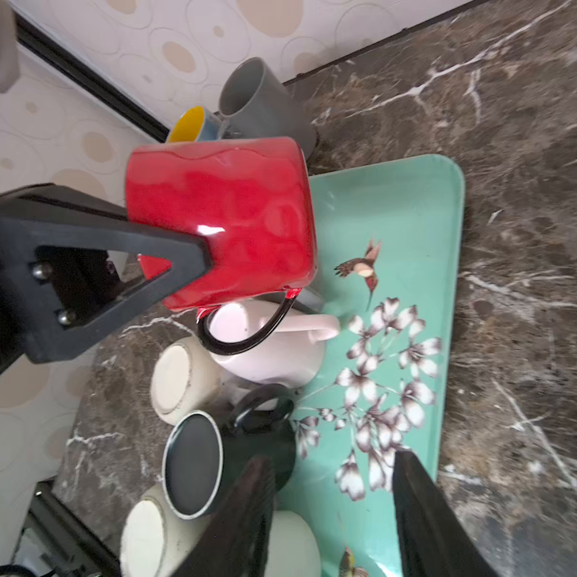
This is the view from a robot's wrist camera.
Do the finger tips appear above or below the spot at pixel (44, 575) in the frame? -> Above.
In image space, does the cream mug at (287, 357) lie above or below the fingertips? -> Above.
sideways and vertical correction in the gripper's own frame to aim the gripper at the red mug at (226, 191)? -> 0.05m left; 0.06m up.
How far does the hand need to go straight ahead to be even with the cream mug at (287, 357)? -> 0.18m.
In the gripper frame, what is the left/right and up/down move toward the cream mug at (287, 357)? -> 0.04m left; 0.11m down.
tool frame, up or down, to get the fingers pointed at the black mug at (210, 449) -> Down.
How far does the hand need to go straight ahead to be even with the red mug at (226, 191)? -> 0.09m.
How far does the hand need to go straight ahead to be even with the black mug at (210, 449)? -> 0.12m.
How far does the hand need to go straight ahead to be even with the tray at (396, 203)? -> 0.30m.
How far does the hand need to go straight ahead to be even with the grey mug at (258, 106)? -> 0.37m.
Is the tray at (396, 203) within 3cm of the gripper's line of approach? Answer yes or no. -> No
